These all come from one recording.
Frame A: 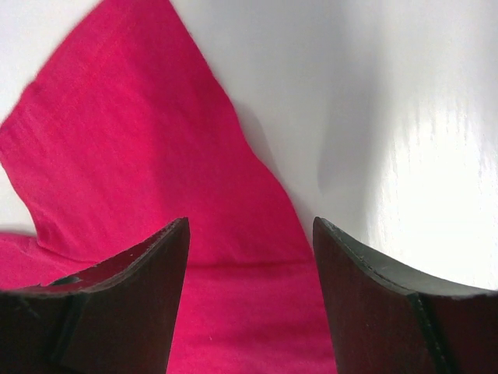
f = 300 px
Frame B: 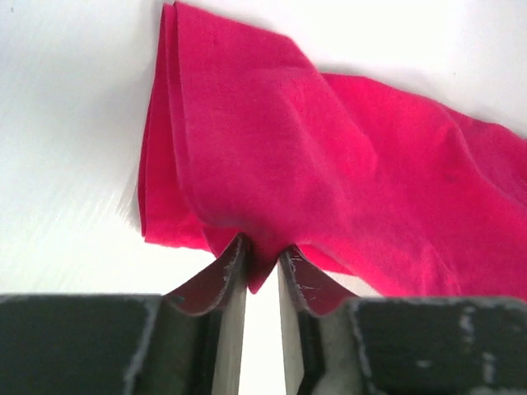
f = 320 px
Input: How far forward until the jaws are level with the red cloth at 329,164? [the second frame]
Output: 0.088 m forward.
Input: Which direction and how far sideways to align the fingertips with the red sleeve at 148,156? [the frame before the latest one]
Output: For the red sleeve at 148,156: 0.062 m left.
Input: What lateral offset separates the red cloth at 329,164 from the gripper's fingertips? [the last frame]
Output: About 0.052 m right.
